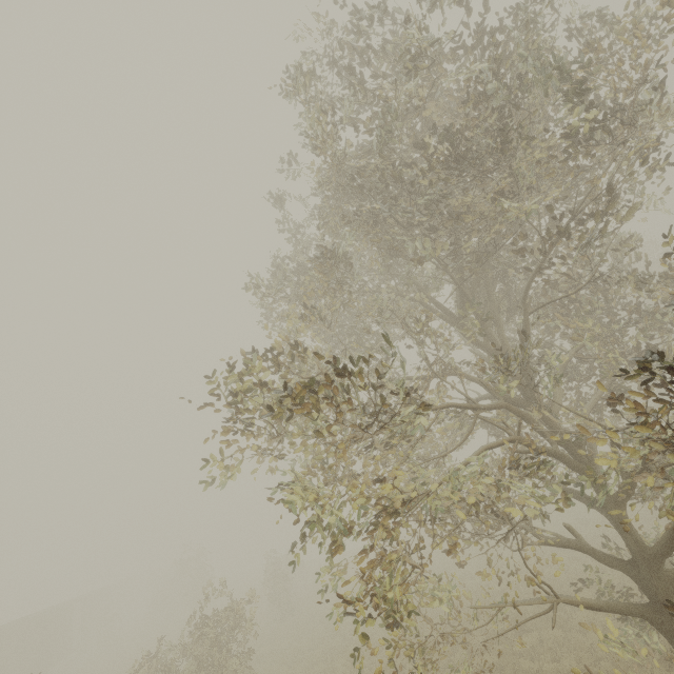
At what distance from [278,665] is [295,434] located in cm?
1787

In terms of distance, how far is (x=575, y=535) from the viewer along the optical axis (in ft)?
20.7

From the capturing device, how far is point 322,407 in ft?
15.7

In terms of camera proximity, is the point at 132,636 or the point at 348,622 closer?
the point at 348,622

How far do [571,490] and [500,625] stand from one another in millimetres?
9201

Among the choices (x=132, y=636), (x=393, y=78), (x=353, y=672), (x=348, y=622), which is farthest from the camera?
(x=132, y=636)

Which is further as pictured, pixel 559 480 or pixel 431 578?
pixel 431 578

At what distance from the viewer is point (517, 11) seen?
6234 millimetres

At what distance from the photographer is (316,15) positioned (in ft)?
21.6

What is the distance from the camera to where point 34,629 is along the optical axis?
2402 cm

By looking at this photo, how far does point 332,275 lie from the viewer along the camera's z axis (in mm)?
6488

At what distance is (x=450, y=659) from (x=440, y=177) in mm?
15496

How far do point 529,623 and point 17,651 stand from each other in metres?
33.1

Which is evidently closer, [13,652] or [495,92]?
[495,92]

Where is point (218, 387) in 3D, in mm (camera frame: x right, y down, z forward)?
(-1549, 654, 4406)

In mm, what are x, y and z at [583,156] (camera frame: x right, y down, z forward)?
(3690, -2699, 5035)

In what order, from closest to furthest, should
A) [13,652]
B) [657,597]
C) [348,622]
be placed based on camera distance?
[657,597] < [348,622] < [13,652]

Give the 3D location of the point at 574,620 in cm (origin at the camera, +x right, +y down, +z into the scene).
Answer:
(783, 936, 1111)

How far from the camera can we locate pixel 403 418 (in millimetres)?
5145

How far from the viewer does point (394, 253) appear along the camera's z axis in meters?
7.96
